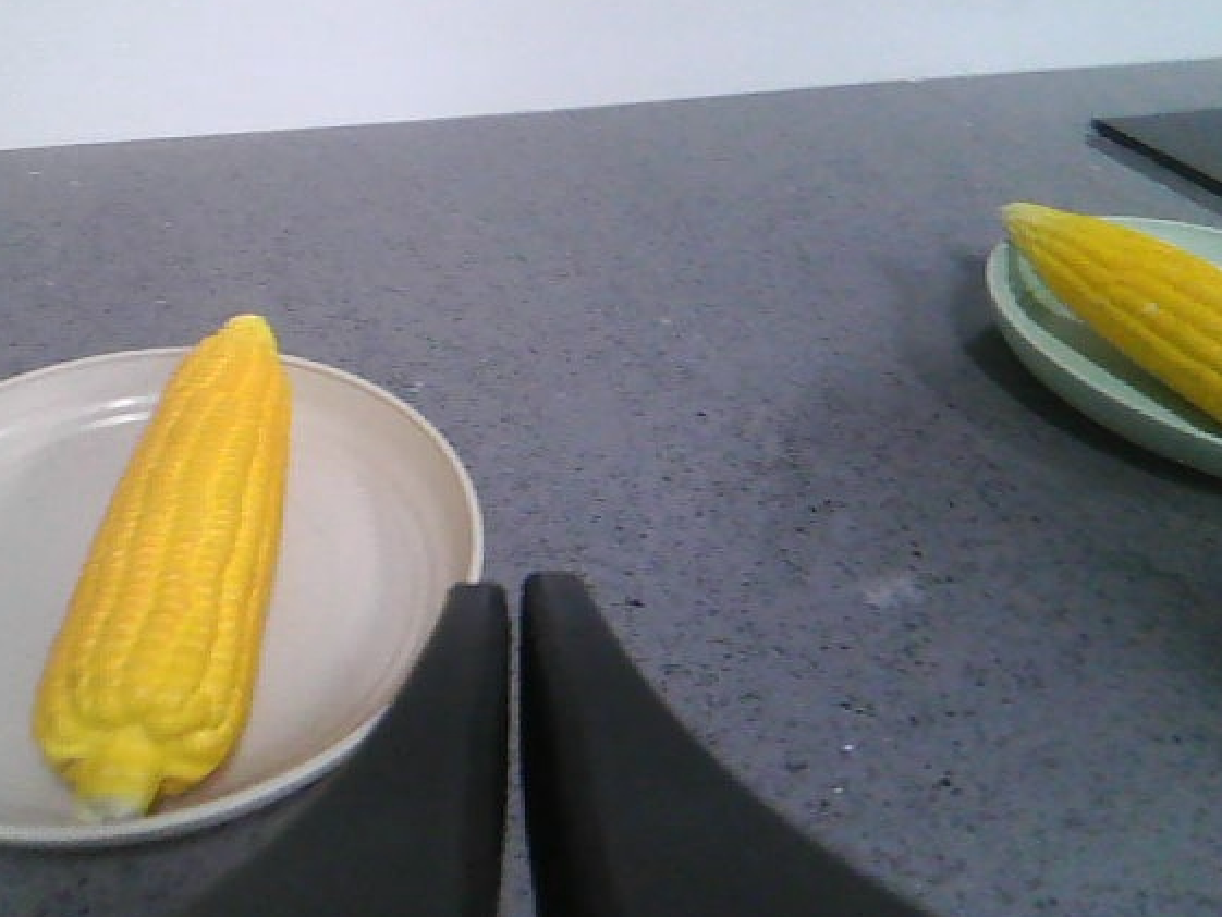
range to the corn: 28.0 centimetres
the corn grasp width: 4.9 centimetres
